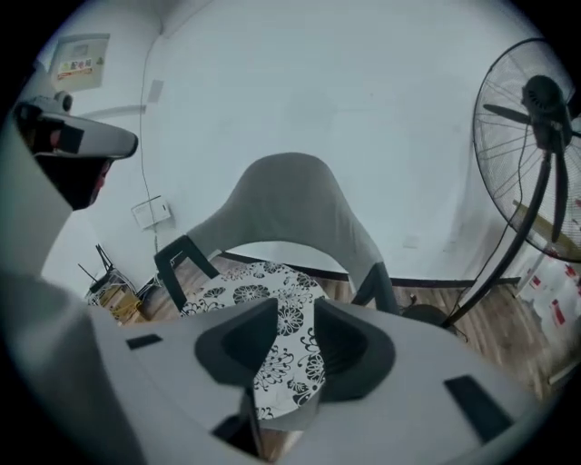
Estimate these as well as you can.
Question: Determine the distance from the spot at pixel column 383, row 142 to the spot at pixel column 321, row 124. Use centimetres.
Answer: 27.8

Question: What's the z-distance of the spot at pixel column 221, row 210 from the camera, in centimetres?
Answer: 40.1

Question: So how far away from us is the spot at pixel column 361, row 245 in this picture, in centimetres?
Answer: 25.2

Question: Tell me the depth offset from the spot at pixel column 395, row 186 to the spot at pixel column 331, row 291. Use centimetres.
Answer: 31.2

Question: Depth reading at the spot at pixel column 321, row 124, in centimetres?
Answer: 50.8

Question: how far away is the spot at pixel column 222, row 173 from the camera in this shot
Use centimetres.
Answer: 77.2

